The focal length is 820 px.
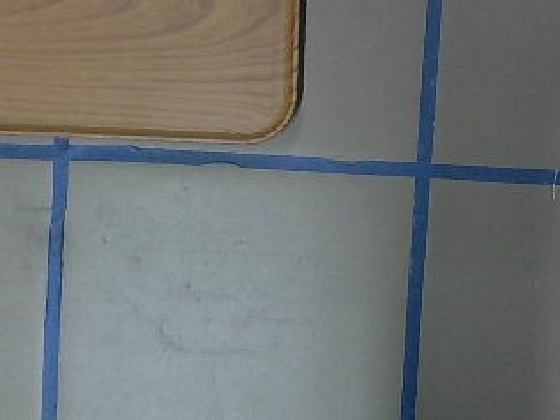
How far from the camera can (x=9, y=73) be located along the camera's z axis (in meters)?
0.55

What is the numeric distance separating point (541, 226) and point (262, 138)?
19.4 centimetres

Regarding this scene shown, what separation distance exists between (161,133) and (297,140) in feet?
0.29

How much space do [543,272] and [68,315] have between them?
31.8cm

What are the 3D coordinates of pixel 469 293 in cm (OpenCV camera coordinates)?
(12.6, 5.6, 53.9)

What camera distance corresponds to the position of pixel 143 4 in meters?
0.54

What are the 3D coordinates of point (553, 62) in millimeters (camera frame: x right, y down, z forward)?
(180, -97, 529)

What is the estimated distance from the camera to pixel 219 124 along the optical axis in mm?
542

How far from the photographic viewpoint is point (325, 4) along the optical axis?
0.54 m

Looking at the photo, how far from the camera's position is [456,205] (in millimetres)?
537

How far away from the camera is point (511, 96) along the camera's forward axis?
531mm

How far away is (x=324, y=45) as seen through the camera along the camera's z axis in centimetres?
53.6

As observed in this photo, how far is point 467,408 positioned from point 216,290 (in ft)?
0.61

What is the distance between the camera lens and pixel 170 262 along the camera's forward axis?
0.55 meters

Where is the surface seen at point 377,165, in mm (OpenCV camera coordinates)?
(64, -30, 538)

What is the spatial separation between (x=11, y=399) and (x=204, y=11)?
290 millimetres

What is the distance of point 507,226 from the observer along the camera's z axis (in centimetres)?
53.5

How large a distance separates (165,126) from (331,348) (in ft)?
0.61
